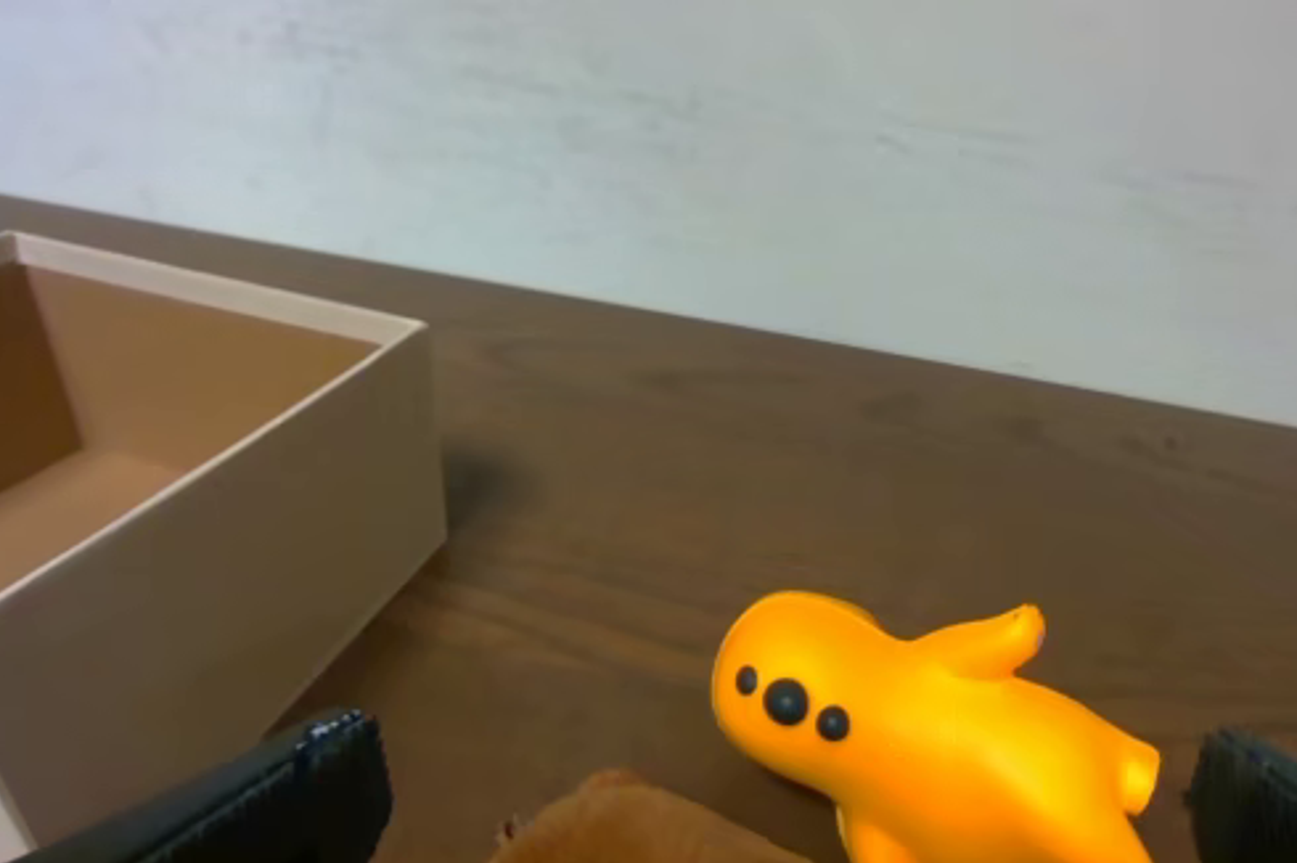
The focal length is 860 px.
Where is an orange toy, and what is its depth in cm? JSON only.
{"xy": [980, 776], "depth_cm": 23.5}
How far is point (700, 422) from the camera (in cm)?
50.0
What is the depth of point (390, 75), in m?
0.56
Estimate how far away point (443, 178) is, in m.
0.59
